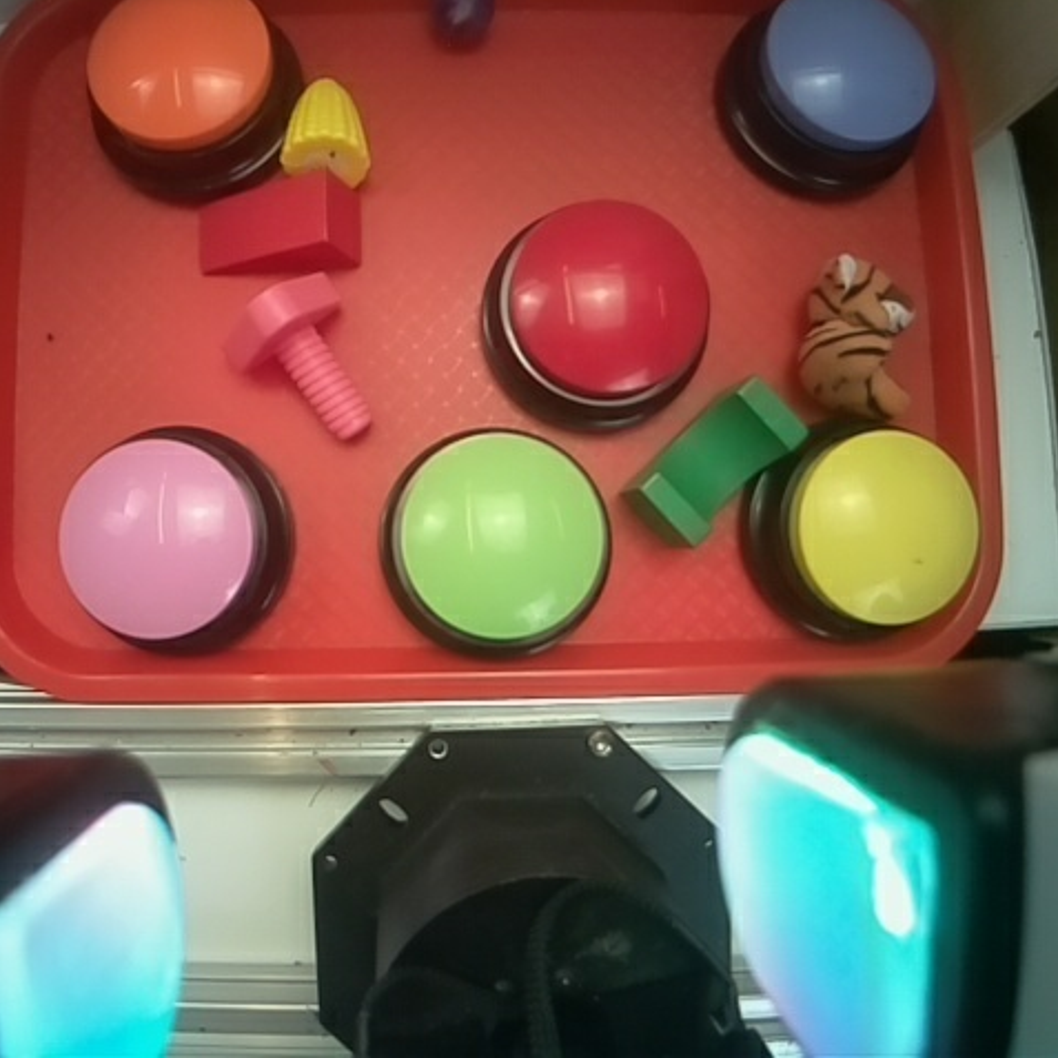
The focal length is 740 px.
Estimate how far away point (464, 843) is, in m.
0.235
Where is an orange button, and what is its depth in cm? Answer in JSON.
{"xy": [180, 60], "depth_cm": 26.1}
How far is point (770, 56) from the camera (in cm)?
26.4
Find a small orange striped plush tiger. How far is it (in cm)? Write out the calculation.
Location: (857, 304)
Endpoints: (852, 414), (859, 261)
Apparent span = √((859 − 852)² + (414 − 261)²) = 153 px
Physical span ≈ 5.7 cm
Depth = focal length × physical span / apparent span = 740 × 5.7 / 153 = 27.6 cm
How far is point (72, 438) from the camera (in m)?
0.289
